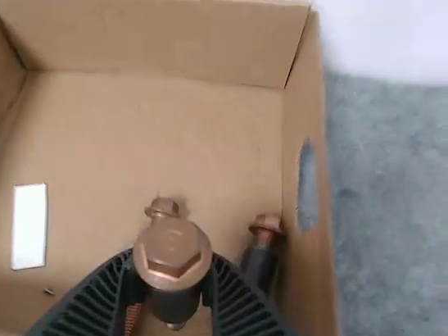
Width-wise, the white label comes in at 2 centimeters.
The longest side of the white label is approximately 5 centimeters.
The camera sees the cardboard box at a depth of 25 centimeters.
In this image, the depth of the white label is roughly 22 centimeters.
